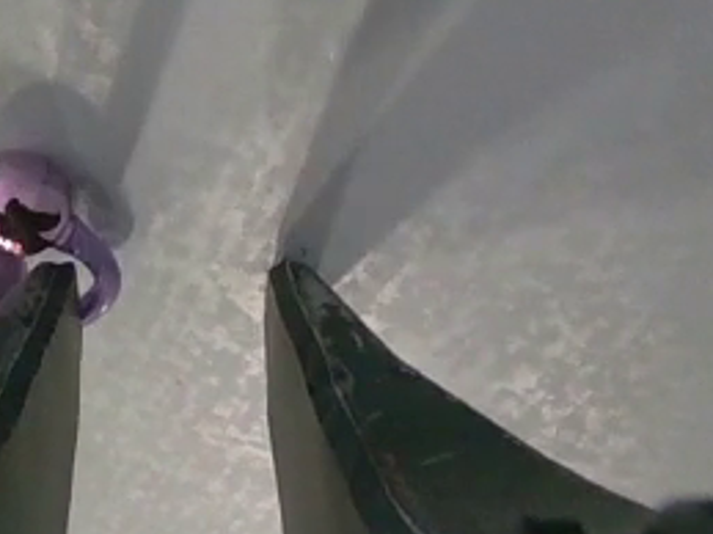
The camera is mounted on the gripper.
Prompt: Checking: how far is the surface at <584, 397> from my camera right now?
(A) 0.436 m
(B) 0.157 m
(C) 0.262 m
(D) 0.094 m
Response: B

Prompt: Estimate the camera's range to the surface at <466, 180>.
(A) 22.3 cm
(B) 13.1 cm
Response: B

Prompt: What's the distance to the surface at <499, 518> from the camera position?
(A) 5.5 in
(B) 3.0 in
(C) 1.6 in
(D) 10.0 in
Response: B

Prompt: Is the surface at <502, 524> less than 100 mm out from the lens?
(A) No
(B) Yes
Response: B

